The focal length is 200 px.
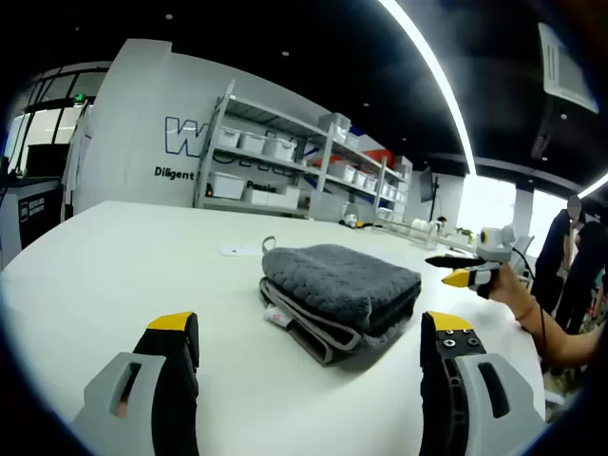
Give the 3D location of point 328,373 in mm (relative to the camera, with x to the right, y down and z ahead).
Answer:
(17, 128, 142)

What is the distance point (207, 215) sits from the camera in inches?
29.35

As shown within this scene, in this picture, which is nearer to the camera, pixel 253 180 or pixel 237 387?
pixel 237 387

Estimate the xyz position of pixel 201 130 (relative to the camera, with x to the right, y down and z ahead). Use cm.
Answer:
(-133.9, -122.1, 207.6)

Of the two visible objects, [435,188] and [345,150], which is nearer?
[435,188]

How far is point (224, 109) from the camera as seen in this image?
1659 millimetres

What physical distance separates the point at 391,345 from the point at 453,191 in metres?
6.372

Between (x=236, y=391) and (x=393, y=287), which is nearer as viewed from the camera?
(x=236, y=391)

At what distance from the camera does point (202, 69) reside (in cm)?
176.0

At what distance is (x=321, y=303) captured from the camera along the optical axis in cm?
17.3

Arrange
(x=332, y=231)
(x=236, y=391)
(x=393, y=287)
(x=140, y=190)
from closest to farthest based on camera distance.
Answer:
(x=236, y=391) → (x=393, y=287) → (x=332, y=231) → (x=140, y=190)

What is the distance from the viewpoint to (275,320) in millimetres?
204

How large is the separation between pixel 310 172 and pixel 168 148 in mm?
1886

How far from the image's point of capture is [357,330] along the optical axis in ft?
0.490

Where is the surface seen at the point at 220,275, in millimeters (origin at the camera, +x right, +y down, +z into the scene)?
(-137, 74, 289)

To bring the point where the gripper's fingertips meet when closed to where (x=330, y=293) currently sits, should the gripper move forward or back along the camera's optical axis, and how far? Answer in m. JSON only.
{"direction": "forward", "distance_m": 0.053}

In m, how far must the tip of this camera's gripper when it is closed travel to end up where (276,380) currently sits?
0.074

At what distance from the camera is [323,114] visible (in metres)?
3.307

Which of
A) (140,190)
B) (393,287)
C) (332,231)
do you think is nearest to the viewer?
(393,287)

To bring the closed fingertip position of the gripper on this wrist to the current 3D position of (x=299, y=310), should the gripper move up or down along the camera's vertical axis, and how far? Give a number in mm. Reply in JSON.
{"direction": "down", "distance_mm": 32}

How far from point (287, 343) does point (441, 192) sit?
21.368 ft

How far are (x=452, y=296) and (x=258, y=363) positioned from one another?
0.431m

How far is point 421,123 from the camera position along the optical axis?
10.339ft

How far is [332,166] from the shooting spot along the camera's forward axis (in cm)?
324.0

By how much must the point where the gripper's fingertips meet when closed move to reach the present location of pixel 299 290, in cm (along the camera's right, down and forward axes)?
(-0.6, 1.3, 7.4)

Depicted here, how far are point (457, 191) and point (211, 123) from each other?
620.1 cm

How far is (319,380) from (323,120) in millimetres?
3347
